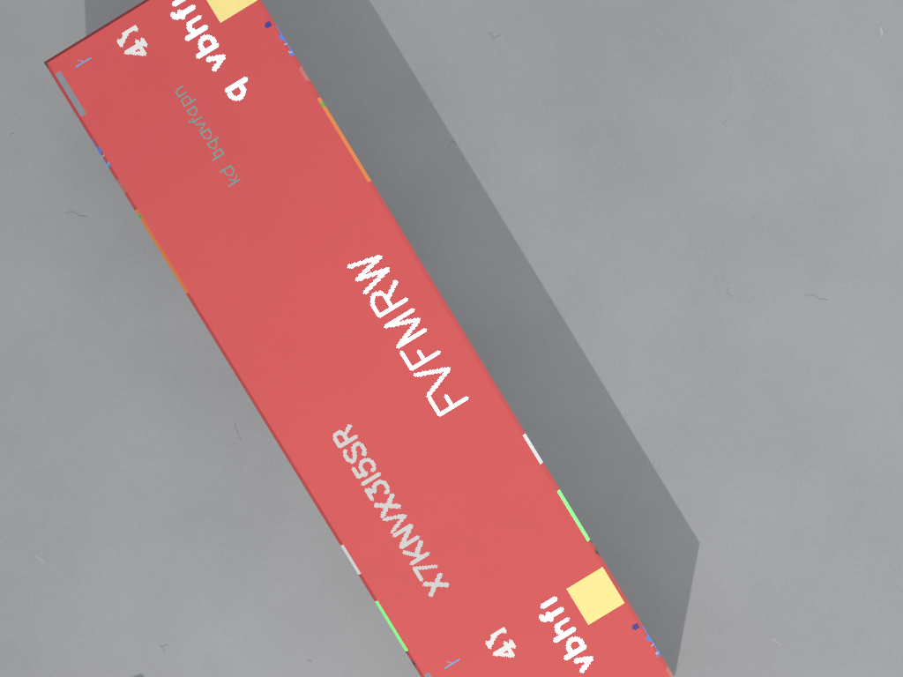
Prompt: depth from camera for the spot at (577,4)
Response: ~328 millimeters

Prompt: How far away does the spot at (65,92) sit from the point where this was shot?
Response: ~293 millimeters

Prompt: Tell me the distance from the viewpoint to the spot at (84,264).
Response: ~329 millimeters

